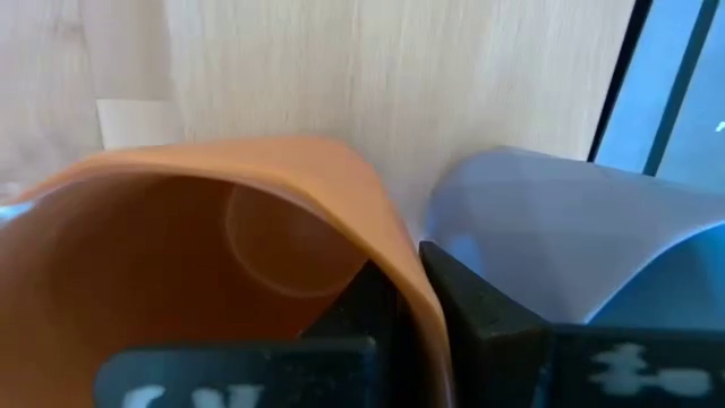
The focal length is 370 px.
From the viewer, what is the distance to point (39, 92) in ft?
0.519

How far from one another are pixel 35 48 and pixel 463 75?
0.181 metres

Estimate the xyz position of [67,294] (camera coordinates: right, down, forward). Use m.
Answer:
(-0.081, 0.024, 0.100)

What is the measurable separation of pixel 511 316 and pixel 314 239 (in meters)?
0.113

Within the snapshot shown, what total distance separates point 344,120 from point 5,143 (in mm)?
153

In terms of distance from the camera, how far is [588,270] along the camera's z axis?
3.74 inches

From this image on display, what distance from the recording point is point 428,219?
176 mm

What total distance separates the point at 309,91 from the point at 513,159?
0.089 meters

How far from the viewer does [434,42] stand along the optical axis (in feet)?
0.488

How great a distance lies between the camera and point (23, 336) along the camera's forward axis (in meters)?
0.089

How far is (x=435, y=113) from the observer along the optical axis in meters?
0.160

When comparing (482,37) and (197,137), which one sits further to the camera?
(197,137)

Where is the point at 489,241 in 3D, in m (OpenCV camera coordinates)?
(0.045, 0.013, 0.129)

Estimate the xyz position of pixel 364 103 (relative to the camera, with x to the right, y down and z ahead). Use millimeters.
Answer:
(1, -42, 151)

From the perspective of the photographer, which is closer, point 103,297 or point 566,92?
point 103,297

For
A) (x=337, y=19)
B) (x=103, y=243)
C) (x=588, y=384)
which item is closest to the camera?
(x=588, y=384)

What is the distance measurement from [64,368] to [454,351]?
0.103m

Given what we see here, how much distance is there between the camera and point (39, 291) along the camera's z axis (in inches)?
3.63

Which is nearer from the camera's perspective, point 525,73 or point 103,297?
point 103,297

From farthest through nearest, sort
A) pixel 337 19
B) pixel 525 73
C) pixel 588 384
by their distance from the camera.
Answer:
1. pixel 525 73
2. pixel 337 19
3. pixel 588 384

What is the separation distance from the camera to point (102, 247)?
0.352 feet

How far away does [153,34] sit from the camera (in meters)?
0.160

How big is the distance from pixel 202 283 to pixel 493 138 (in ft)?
0.465
